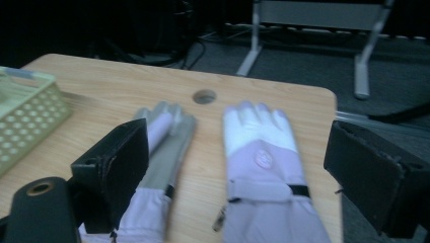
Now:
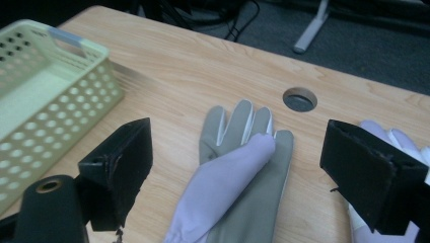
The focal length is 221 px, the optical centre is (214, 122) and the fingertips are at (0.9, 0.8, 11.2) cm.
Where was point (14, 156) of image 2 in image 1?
out of view
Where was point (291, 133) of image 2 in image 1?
[193, 116]
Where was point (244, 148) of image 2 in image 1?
[151, 123]
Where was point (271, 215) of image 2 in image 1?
[171, 162]
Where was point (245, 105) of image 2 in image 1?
[161, 104]
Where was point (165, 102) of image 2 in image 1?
[105, 113]
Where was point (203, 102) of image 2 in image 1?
[134, 108]
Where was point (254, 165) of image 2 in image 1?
[157, 133]
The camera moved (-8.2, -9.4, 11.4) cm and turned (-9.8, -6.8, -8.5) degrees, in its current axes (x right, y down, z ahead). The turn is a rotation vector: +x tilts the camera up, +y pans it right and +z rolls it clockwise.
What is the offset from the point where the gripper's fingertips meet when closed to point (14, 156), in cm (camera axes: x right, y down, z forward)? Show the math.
In image 1: out of view, so can't triangulate
Depth ≈ 24.2 cm
Right of the camera ≈ -22.1 cm
Down from the camera ≈ 3.8 cm
From the fingertips = (right, down, depth) - fingertips = (-22.1, 3.8, 24.2) - (0.9, 0.8, 11.2) = (-23.0, 3.0, 13.0) cm
Between the fingers? no
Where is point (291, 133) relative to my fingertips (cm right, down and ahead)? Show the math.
In image 1: (193, 116)
Lens distortion: small
Without the rotation = (193, 116) rotated by (9.8, 6.8, 8.5) degrees = (223, 77)
Parallax in x = 223 - 291 = -68 px
Pixels from centre = 223 - 214 = 9 px
Depth = (focal length * move right - pixels from centre * move ahead) / parallax = (221 * (-8.2) - 9 * 11.4) / (-68) = (-1812.2 - 102.6) / (-68) = -1914.8 / (-68) = 28.2 cm
Right of the camera = (x - centre x) * depth / focal length = (291 - 214) * 28.2 / 221 = 9.8 cm
Down from the camera = (y - centre y) * depth / focal length = (133 - 122) * 28.2 / 221 = 1.4 cm
From the fingertips = (right, down, depth) - fingertips = (9.8, 1.4, 28.2) - (0.9, 0.8, 11.2) = (8.9, 0.6, 17.0) cm
Between the fingers? no
